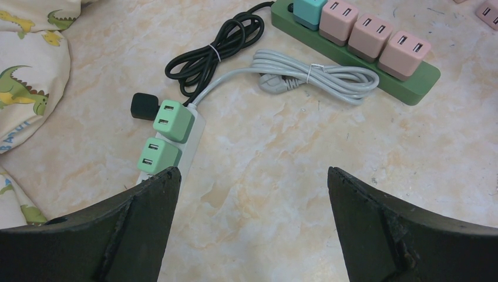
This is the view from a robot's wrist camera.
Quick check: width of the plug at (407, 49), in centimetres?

4.1 centimetres

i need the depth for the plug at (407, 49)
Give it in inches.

10.7 inches

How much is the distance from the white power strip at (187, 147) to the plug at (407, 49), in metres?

0.283 metres

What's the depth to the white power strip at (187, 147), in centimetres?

33.6 centimetres

